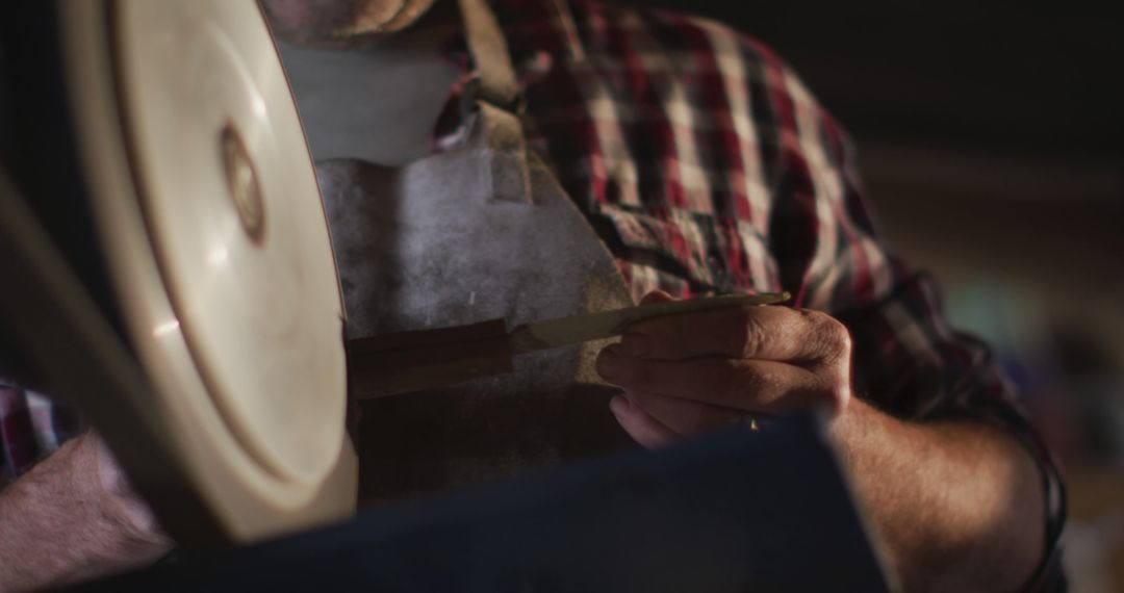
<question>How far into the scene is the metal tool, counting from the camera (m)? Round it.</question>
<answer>0.74 metres.</answer>
